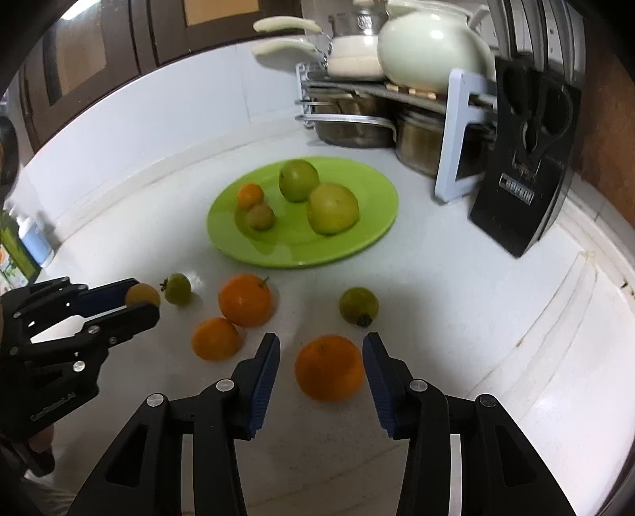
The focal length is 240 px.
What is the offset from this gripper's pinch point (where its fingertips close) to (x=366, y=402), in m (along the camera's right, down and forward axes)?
(0.028, 0.048, 0.013)

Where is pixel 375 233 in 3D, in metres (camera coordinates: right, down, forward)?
(0.050, -0.036, 0.217)

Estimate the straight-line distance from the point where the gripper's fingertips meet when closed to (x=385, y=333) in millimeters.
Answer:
65

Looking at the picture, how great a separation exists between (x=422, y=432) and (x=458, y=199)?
31.2 centimetres

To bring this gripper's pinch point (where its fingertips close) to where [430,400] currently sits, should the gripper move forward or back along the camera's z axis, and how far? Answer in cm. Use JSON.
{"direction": "back", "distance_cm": 6.1}

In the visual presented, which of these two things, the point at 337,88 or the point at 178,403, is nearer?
the point at 178,403

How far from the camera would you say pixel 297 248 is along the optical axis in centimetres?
22.2

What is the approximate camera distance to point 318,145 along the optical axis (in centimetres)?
43.3

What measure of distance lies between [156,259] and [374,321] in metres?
0.260

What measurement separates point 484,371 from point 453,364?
28 millimetres

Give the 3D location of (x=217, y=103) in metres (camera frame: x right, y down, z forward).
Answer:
(-0.222, -0.362, 0.397)

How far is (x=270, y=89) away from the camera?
42.3 cm

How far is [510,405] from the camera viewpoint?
119mm

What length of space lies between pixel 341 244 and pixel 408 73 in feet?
0.744

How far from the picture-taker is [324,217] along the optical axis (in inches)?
8.46

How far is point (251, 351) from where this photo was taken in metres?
0.173

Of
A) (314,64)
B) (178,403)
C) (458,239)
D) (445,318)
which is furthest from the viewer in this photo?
(314,64)

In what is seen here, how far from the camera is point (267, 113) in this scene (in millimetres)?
465

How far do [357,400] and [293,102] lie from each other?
1.926ft

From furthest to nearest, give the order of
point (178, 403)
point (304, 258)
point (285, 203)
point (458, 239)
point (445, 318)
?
point (285, 203)
point (458, 239)
point (304, 258)
point (445, 318)
point (178, 403)

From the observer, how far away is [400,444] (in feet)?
0.395

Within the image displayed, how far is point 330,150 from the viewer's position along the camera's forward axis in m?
0.412

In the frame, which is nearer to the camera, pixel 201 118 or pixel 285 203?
pixel 285 203

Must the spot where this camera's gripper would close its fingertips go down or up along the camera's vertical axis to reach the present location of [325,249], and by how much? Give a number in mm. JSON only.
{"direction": "up", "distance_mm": 57}

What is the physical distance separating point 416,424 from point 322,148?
457 mm

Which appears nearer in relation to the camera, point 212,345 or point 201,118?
point 212,345

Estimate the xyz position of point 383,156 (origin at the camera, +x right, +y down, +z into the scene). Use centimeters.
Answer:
(10.7, -19.9, 37.7)
